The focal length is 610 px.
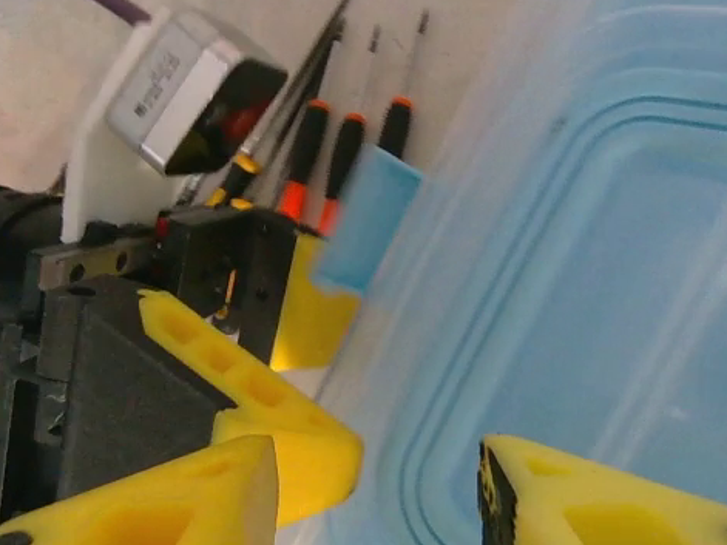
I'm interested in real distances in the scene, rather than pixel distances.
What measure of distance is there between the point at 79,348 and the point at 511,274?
0.588ft

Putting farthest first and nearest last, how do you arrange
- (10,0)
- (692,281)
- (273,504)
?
(10,0), (692,281), (273,504)

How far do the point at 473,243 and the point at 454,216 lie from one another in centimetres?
1.6

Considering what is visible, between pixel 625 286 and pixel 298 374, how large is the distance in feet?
0.532

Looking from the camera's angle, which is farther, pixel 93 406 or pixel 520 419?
pixel 520 419

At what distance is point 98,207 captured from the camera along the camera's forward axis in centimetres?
18.1

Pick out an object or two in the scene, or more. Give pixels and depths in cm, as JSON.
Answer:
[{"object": "screwdrivers", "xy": [346, 152], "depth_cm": 30.8}]

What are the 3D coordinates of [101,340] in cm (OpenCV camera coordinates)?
(-5.4, 1.4, 12.5)

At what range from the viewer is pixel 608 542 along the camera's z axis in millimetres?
73

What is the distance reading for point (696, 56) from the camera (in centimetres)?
23.2

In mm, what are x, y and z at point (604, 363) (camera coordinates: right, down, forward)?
(93, 35, 235)

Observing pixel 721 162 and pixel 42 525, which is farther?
pixel 721 162

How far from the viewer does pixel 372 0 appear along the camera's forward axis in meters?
0.325

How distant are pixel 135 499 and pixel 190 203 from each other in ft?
1.024

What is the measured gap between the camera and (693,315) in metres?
0.221

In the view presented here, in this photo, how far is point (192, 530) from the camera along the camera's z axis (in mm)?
66

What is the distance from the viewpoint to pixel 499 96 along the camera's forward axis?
276 mm

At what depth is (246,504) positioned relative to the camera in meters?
0.076
